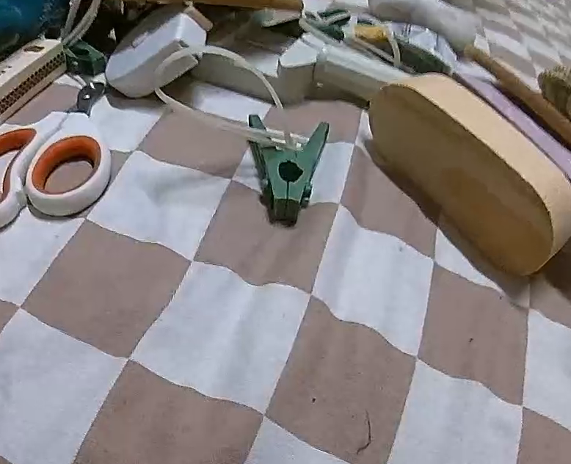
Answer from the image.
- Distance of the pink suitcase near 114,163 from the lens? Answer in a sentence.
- No pink suitcase in view, so I can't say.
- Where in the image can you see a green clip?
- 283,164
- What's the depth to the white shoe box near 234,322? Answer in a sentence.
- There isn't a white shoe box in this view.
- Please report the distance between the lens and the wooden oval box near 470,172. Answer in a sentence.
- It's 0.150m away.
